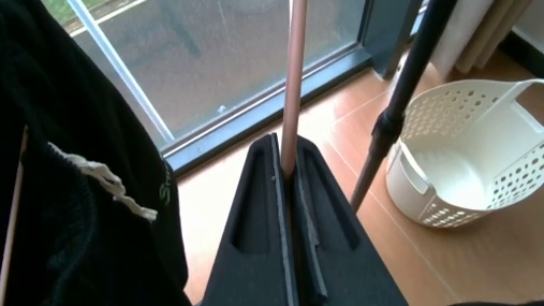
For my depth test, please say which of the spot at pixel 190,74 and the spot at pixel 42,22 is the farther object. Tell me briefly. That would be the spot at pixel 190,74.
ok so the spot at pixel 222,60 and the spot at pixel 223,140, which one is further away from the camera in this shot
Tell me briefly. The more distant is the spot at pixel 223,140.
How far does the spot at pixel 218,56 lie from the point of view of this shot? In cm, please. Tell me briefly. It's about 100.7 cm away.
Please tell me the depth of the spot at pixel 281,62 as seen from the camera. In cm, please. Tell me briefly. Somewhere near 119.8 cm.
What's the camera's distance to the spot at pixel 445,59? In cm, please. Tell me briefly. The depth is 124.9 cm.
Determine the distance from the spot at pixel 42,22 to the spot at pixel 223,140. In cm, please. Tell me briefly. Just about 94.4 cm.
